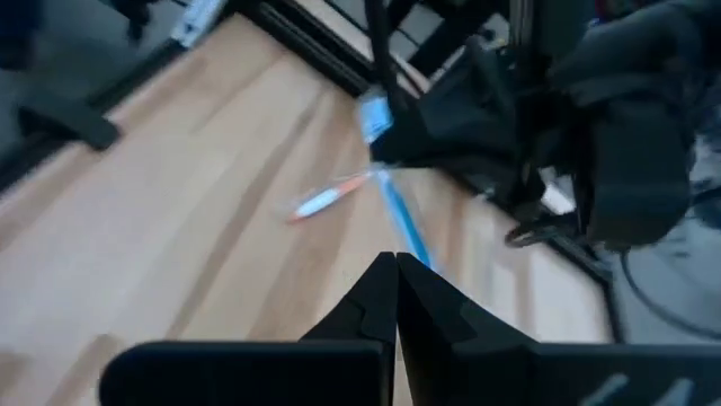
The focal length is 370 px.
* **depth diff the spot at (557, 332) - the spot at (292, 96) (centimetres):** 7.9
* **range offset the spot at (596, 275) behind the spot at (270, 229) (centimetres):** 31.0
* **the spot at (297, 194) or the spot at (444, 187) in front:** spot at (297, 194)
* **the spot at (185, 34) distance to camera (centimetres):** 37.4
